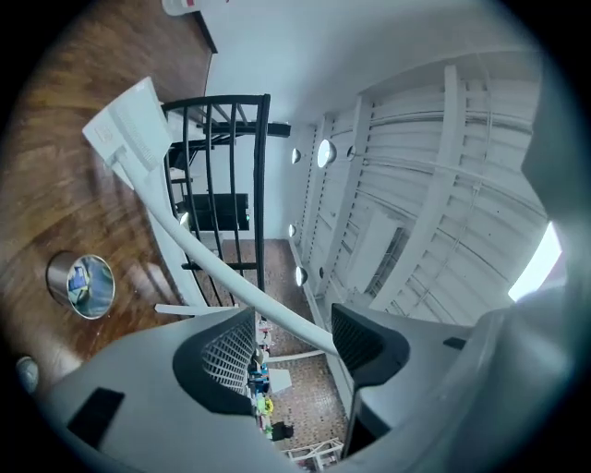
Between the spot at (367, 303) and the railing located at (259, 166), the more distant from the lens is the spot at (367, 303).
In this image, the depth of the spot at (277, 151) is roughly 4.83 metres.
From where the picture was taken, the spot at (355, 142) is about 2.35 metres away.
The spot at (363, 221) and the spot at (331, 202) differ in depth, and the closer of them is the spot at (363, 221).
